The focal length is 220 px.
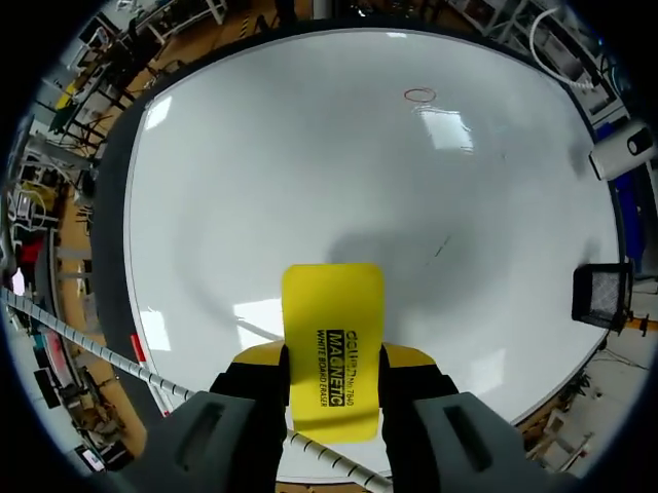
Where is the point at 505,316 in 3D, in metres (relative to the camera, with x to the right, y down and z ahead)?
(0.165, 0.063, 0.154)

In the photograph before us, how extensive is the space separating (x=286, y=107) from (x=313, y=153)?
0.065m

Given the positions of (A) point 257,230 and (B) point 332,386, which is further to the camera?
(A) point 257,230

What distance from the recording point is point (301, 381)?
90mm

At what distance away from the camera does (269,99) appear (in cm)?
17.6

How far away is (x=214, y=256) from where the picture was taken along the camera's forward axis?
0.556ft

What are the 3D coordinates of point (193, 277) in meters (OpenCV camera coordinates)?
(-0.130, 0.025, 0.170)

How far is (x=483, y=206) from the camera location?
0.161 metres

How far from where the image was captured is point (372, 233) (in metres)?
0.164

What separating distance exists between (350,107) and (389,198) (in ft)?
0.321

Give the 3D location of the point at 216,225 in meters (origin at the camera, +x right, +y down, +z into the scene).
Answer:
(-0.104, -0.023, 0.171)

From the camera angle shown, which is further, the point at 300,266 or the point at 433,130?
the point at 433,130

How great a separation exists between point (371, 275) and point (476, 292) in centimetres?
12.5

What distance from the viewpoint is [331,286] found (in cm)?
9.6

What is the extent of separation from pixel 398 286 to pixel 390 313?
2.3cm

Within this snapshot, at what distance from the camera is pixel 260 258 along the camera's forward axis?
0.167 metres

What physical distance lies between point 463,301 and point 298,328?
141 mm

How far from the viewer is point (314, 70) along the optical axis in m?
0.176

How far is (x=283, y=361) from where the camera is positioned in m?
0.085

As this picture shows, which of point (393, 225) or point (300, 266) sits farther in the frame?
point (393, 225)

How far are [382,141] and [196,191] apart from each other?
179mm
